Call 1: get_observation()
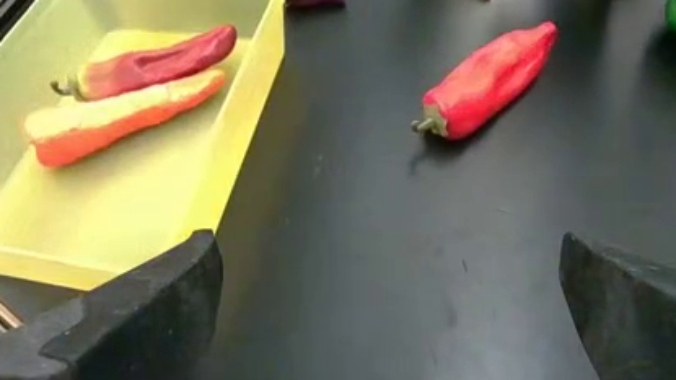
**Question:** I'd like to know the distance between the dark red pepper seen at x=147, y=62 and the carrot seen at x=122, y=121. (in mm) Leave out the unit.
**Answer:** 52

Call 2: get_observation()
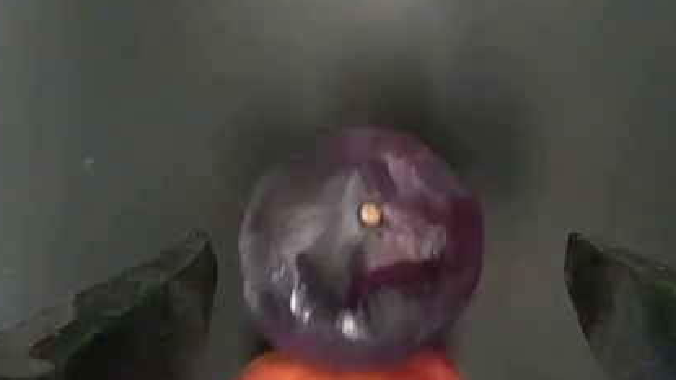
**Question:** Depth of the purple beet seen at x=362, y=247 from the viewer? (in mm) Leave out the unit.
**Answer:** 136

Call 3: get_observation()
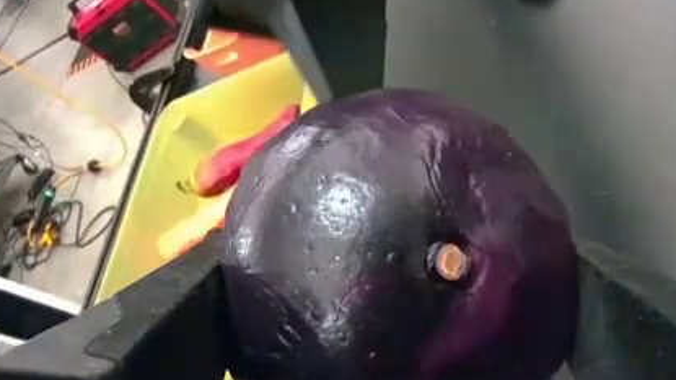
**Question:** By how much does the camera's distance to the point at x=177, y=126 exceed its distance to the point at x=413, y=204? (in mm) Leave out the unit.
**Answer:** 433

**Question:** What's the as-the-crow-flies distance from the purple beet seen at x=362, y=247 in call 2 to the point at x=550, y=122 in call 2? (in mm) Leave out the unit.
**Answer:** 86

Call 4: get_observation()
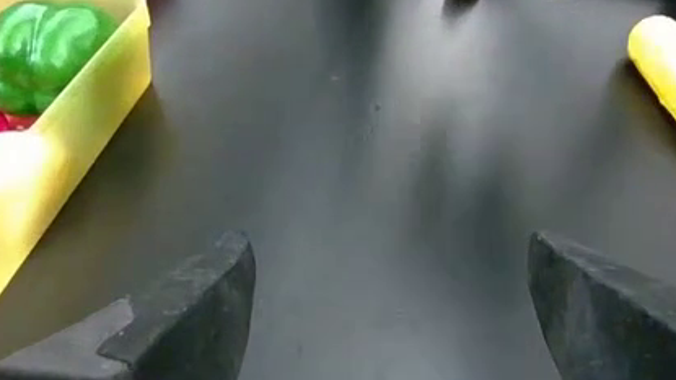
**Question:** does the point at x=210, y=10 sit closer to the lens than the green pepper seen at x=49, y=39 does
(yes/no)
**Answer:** No.

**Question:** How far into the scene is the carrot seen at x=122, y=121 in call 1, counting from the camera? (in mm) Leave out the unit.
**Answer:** 379

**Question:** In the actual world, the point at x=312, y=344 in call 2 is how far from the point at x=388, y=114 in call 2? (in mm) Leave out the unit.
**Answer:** 80

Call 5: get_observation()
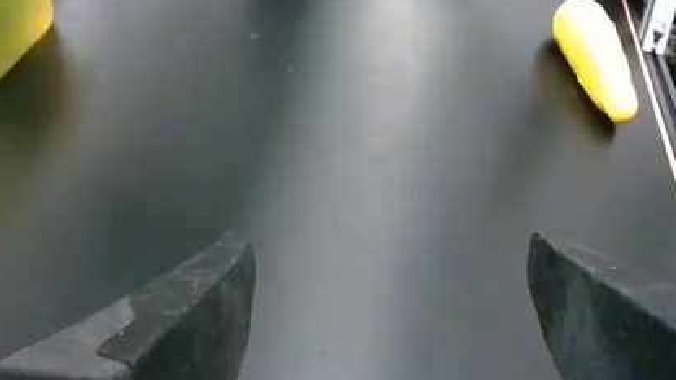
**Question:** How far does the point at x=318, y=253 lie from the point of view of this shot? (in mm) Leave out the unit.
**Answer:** 288

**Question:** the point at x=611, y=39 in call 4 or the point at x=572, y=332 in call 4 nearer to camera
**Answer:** point at x=572, y=332 in call 4

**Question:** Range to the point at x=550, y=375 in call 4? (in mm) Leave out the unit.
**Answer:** 273

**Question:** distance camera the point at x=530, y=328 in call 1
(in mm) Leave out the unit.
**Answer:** 299

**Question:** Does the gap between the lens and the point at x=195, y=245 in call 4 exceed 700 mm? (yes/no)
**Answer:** No.

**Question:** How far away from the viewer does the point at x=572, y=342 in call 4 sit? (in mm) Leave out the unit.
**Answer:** 90

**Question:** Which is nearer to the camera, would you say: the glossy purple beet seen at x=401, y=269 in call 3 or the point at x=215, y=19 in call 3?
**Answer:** glossy purple beet seen at x=401, y=269 in call 3

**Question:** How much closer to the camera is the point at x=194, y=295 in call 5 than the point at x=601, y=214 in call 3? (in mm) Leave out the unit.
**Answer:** 218

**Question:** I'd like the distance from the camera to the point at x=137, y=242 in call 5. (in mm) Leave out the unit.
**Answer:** 276

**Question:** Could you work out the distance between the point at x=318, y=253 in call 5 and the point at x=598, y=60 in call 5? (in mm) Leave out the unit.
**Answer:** 273

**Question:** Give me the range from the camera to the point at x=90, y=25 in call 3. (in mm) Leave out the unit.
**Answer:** 2870

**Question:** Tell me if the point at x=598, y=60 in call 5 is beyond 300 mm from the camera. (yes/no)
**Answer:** Yes.

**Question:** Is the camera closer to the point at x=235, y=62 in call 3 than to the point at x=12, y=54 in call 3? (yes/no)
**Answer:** Yes.

